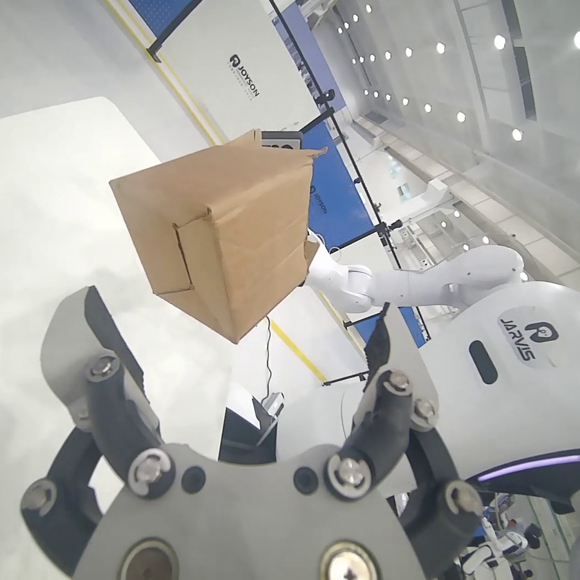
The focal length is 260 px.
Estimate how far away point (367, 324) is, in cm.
451.8
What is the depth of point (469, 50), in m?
3.797
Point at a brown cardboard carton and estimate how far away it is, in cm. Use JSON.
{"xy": [216, 222], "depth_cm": 9.8}
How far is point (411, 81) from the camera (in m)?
5.314
